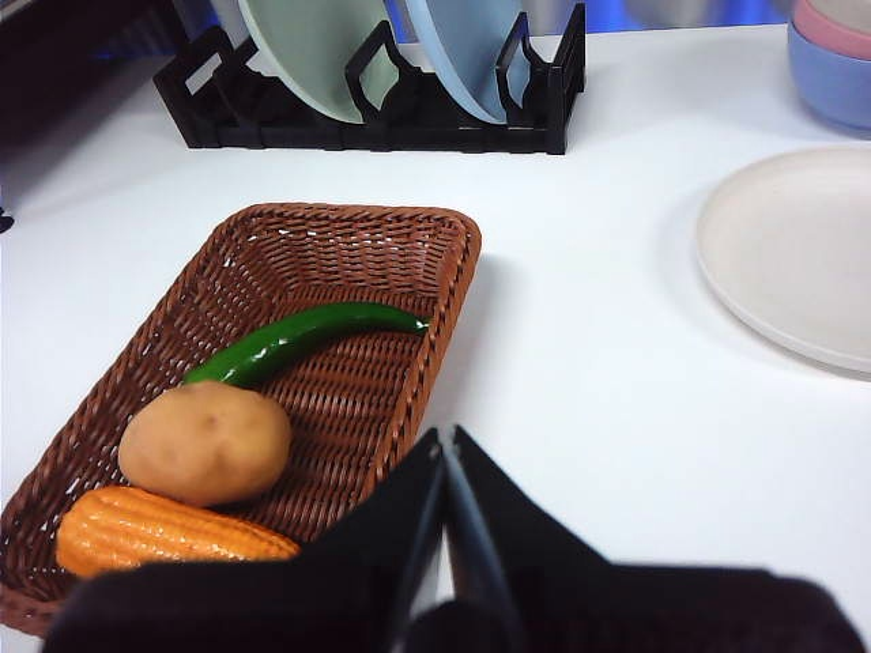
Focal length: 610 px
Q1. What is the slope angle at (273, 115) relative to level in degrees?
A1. 3

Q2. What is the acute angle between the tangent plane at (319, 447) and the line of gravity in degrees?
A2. 90

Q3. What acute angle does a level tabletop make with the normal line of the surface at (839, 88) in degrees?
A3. 17

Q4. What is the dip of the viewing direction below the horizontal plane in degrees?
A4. 46

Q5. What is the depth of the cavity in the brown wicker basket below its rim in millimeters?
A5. 54

